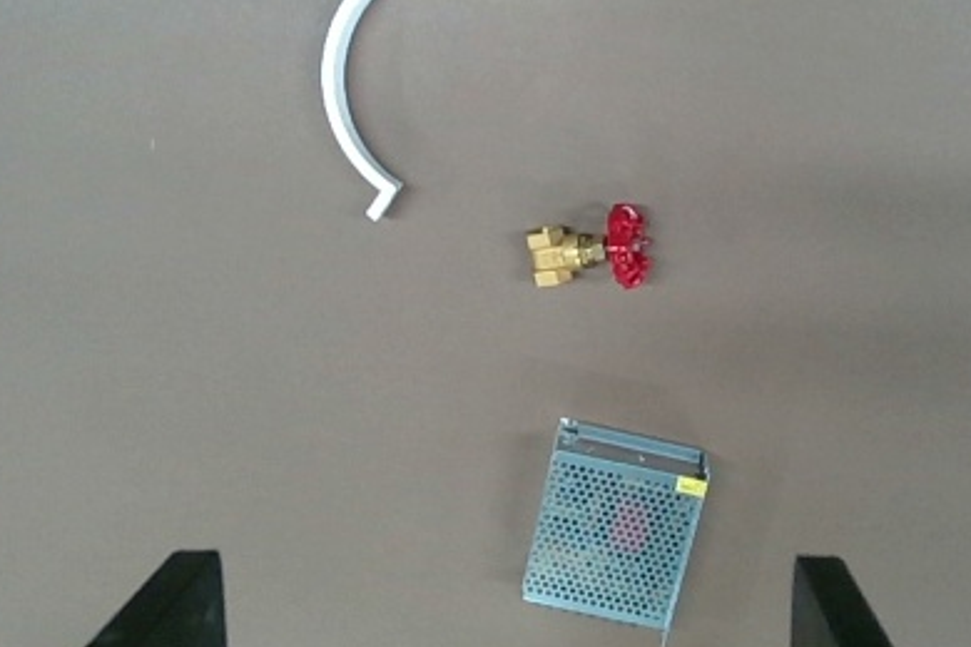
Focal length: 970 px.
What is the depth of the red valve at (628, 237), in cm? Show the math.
Actual size ≈ 4.9 cm
Edge pixels: (628, 205), (628, 287)
Size in pixels = 287 - 205 = 82 px
Distance from the camera = focal length * actual size / size in pixels = 970 * 4.9 / 82 = 58.0 cm
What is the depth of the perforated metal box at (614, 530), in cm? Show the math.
Actual size ≈ 12.0 cm
Edge pixels: (594, 613), (638, 437)
Size in pixels = sqrt((638 - 594)^2 + (613 - 437)^2) = 181 px
Distance from the camera = focal length * actual size / size in pixels = 970 * 12.0 / 181 = 64.3 cm
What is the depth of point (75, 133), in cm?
62.4
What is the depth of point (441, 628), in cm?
68.1
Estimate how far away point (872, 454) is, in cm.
63.9
